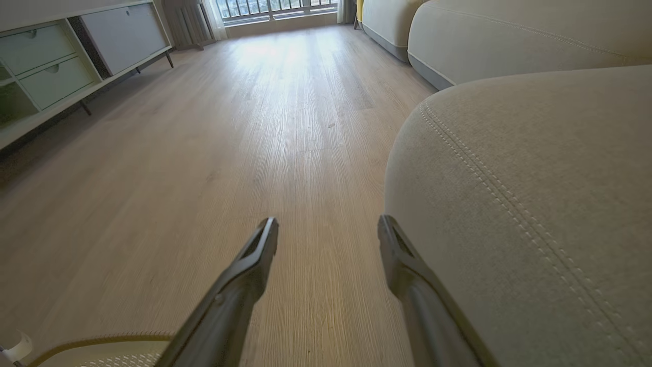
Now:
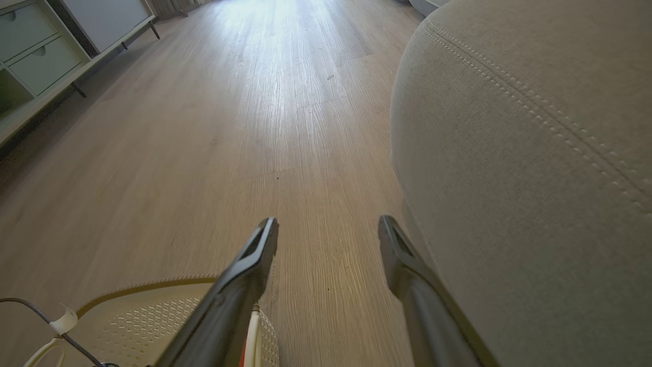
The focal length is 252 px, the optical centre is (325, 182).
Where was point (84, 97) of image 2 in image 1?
[89, 115]
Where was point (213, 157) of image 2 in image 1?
[208, 192]
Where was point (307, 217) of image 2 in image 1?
[295, 269]
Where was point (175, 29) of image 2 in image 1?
[190, 61]
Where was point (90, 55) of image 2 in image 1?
[103, 77]
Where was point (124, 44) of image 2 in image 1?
[138, 68]
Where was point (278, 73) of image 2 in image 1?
[282, 115]
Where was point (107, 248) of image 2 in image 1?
[83, 278]
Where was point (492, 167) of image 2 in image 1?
[481, 267]
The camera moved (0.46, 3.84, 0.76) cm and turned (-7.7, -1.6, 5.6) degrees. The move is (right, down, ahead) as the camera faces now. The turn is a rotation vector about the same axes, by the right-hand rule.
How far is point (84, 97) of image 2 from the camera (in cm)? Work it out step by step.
Match in image 1: (89, 115)
Lens distortion: too large to triangulate
Depth ~ 141.3 cm
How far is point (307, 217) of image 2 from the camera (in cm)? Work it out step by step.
Match in image 1: (295, 269)
Lens distortion: small
Corrected for the turn = (295, 269) rotated by (7.7, 1.6, -5.6) degrees = (310, 234)
Shift in y = 234 - 217 = 17 px
Pixels from centre = 234 - 182 = 52 px
Depth = (focal length * move down - pixels from centre * move ahead) / shift = (252 * 3.84 - 52 * 0.76) / 17 = (967.68 - 39.52) / 17 = 928.16 / 17 = 54.6 cm
